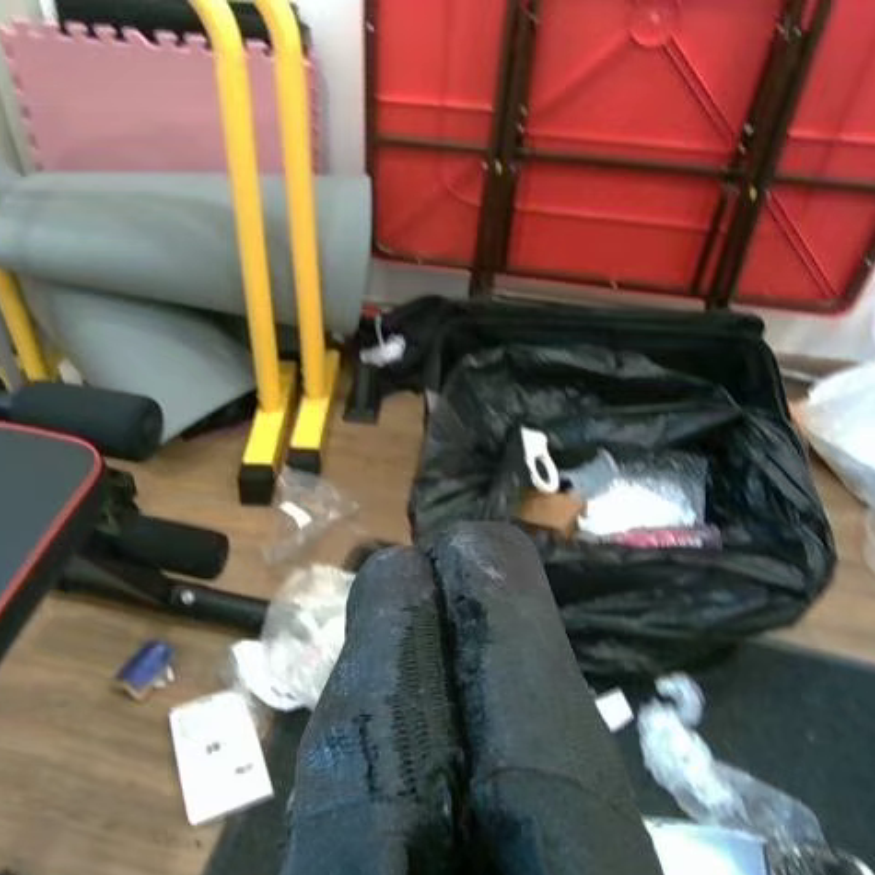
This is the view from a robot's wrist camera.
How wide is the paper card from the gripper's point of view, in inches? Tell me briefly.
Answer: The paper card measures 3.9 inches across.
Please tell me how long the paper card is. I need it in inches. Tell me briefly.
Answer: The estimated length of the paper card is 5.7 inches.
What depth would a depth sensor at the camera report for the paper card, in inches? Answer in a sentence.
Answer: The distance between the camera and the paper card comes out to 34.7 inches.
